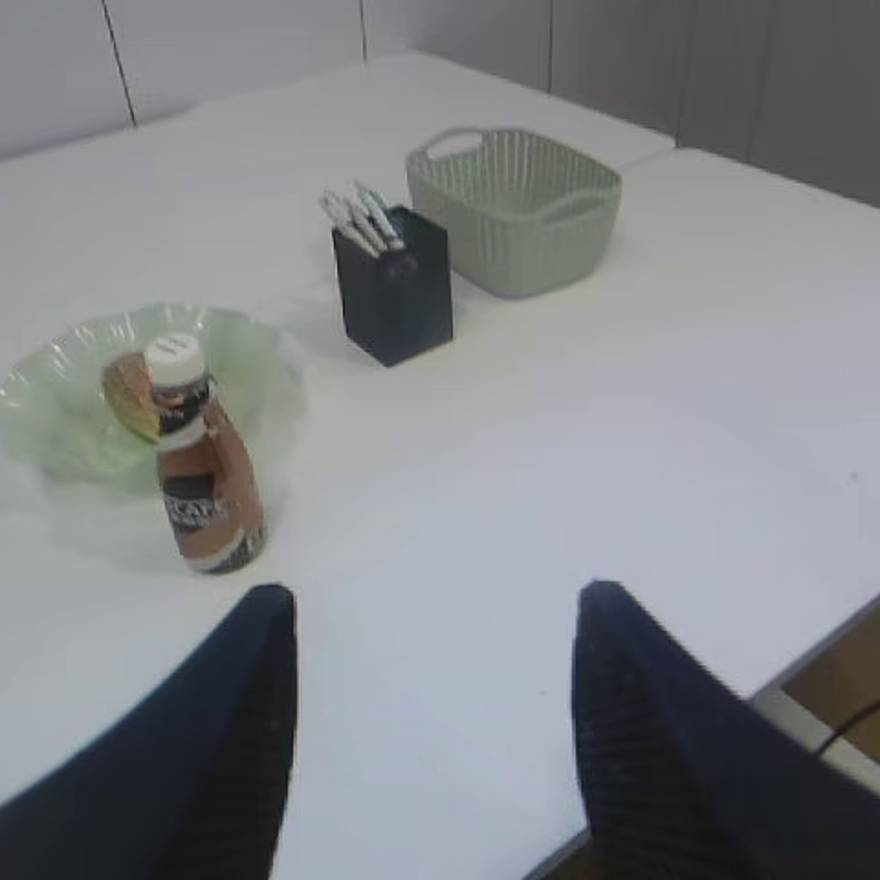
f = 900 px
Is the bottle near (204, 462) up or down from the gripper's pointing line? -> down
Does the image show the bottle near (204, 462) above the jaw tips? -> yes
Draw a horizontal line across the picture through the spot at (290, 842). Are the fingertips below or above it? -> above
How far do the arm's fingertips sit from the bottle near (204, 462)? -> 0.44m
